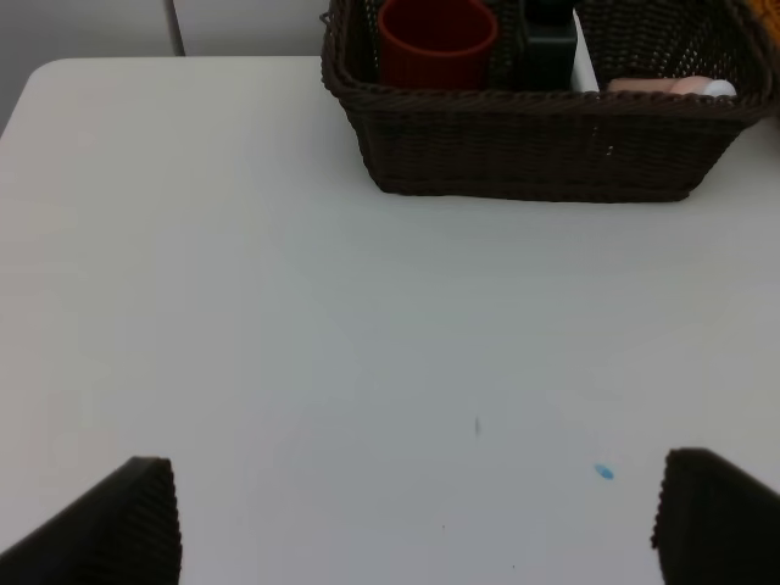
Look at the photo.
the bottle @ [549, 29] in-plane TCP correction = Right by 9.5 cm, up by 4.7 cm
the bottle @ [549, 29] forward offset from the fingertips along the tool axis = 39.5 cm
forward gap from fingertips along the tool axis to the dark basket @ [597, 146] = 37.4 cm
